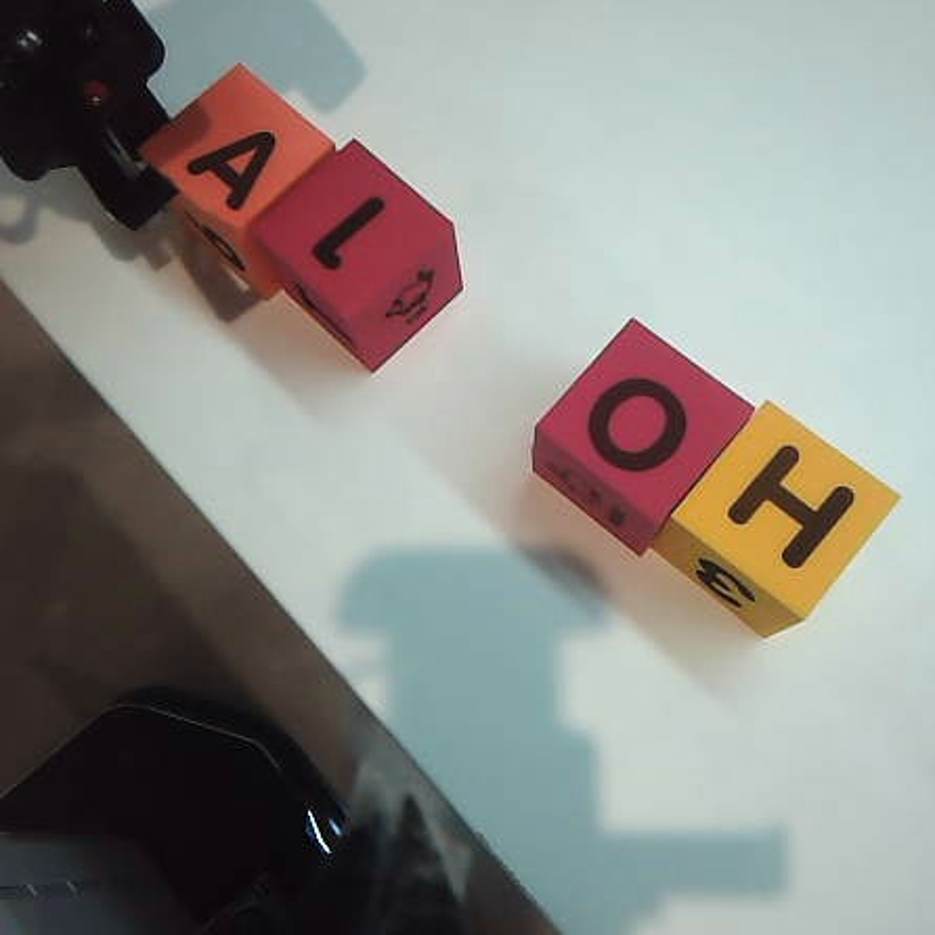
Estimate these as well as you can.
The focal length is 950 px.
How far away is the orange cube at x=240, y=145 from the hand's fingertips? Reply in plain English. Distance from the fingertips to the orange cube at x=240, y=145: 11.5 inches.
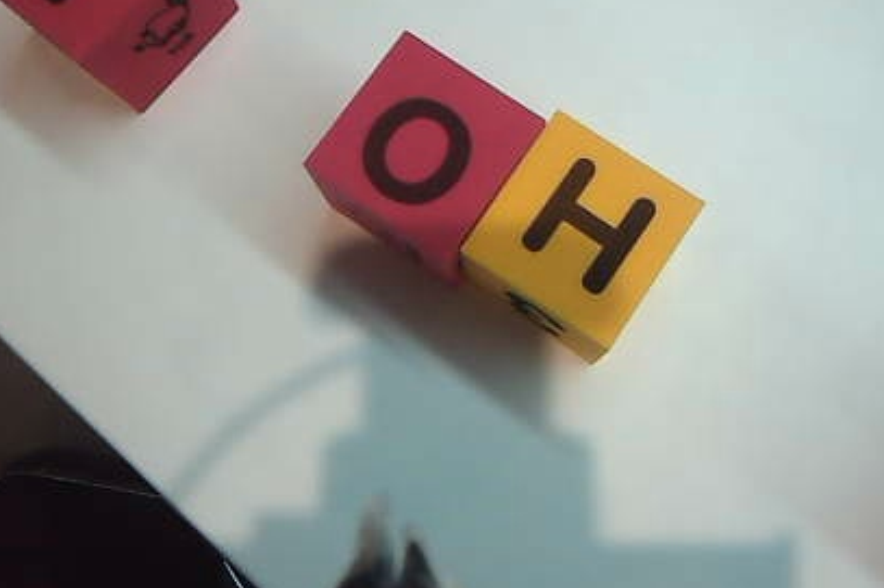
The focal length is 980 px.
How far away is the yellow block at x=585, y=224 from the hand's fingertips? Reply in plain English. Distance from the fingertips to the yellow block at x=585, y=224: 7.2 inches.
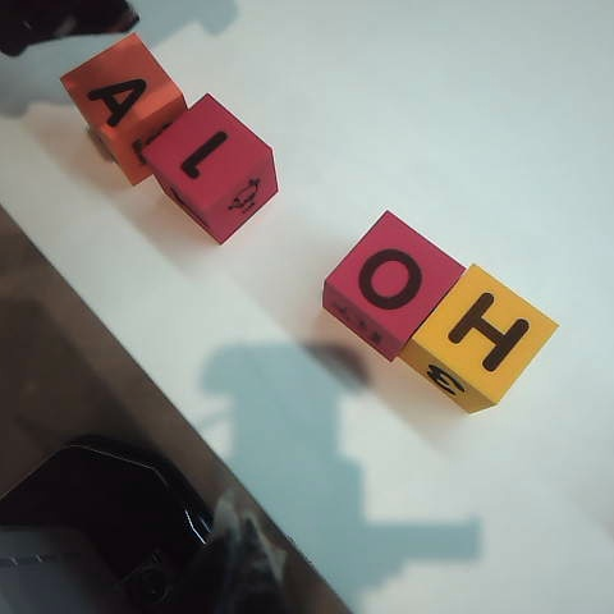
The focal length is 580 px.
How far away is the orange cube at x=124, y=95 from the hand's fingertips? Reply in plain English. Distance from the fingertips to the orange cube at x=124, y=95: 11.1 inches.
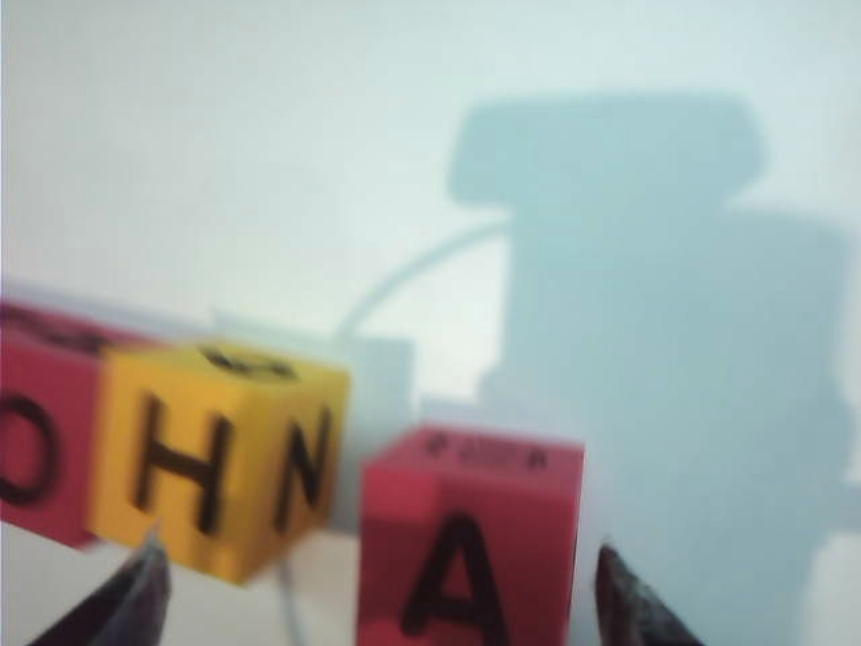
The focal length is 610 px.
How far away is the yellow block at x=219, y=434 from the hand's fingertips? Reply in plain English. Distance from the fingertips to the yellow block at x=219, y=434: 2.8 inches.
